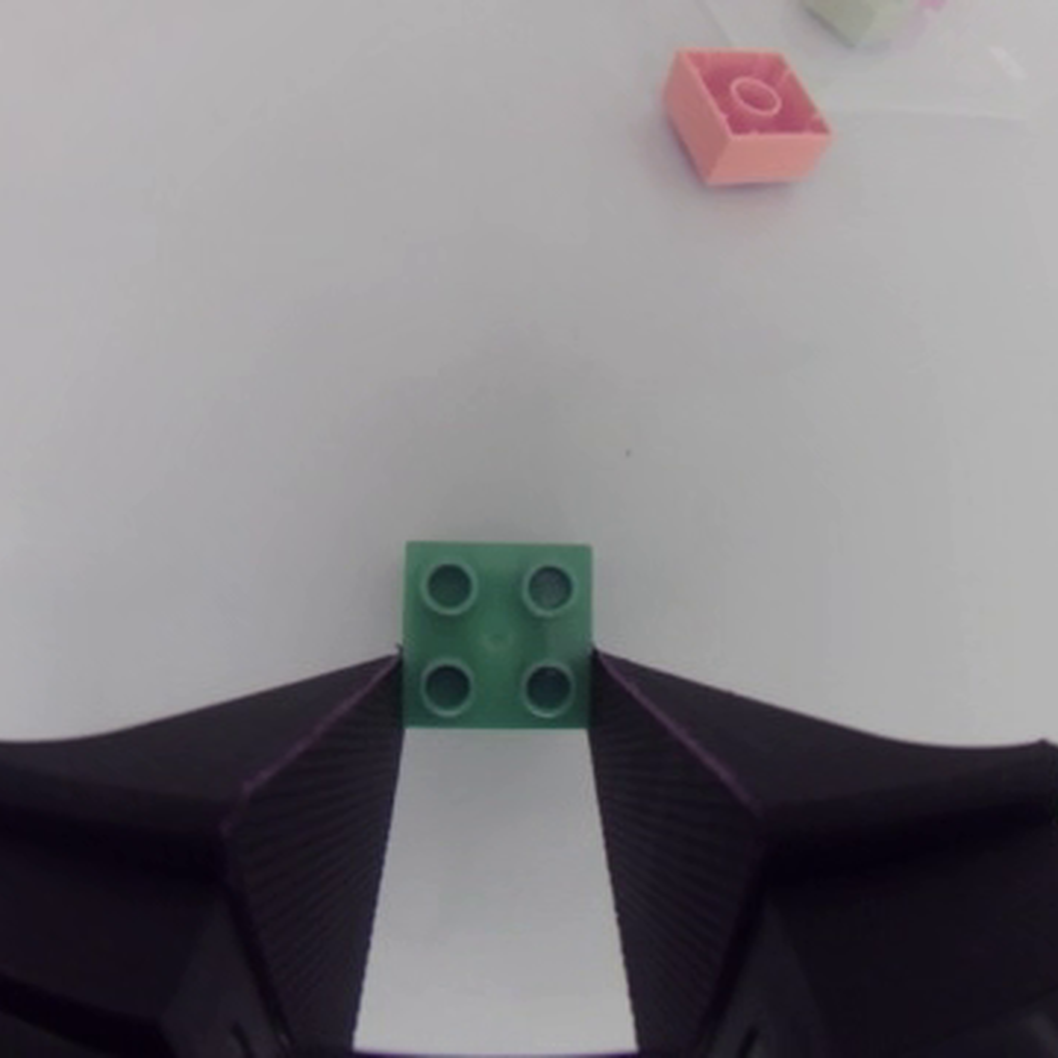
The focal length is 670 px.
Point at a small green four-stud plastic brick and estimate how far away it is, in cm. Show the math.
Pixel: (495, 601)
Edge pixels: (404, 634), (592, 634)
Size in the image = 592 - 404 = 188 px
Actual size ≈ 3.0 cm
Depth = focal length × actual size / size in the image = 670 × 3.0 / 188 = 10.7 cm
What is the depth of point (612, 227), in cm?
14.7
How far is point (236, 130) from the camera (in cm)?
14.8
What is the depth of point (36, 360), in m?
0.133
